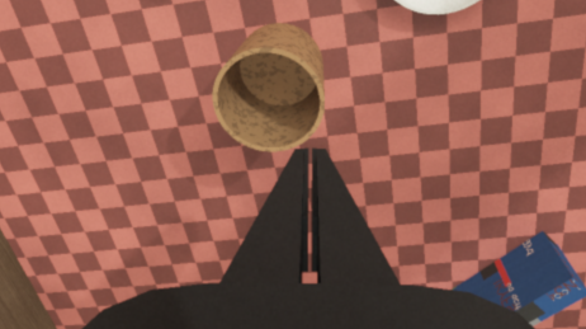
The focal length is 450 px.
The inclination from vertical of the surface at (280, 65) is 90 degrees.
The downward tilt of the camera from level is 58 degrees.
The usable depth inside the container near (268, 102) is 0.035 m.
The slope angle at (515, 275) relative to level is 90 degrees.
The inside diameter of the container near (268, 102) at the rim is 0.036 m.
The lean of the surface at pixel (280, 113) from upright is 2 degrees.
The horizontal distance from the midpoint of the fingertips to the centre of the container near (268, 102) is 0.017 m.
